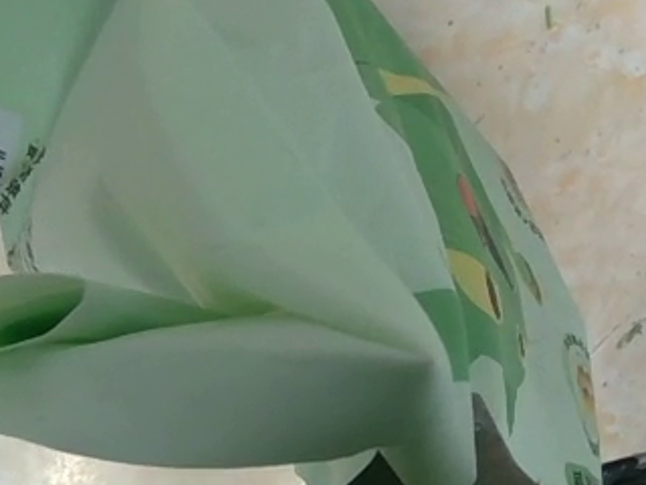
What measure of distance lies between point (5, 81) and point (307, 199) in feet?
0.293

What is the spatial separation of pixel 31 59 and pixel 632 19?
26.1cm

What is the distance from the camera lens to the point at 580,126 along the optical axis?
373 millimetres

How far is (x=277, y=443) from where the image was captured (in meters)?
0.103

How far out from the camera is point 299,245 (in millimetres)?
108

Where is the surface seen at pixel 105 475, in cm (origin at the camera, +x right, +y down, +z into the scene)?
(-8.1, 8.9, 34.1)

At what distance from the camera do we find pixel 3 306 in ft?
0.388

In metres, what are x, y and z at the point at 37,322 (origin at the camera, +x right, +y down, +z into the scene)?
(-0.036, 0.010, 0.117)

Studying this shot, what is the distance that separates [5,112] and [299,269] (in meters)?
0.096

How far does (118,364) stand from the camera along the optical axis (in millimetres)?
106

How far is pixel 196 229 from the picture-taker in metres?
0.114

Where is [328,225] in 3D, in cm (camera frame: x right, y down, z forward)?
(0.1, -0.2, 11.0)

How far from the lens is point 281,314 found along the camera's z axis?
10.6cm

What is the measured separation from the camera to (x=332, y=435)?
0.101m

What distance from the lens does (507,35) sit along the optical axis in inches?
12.76
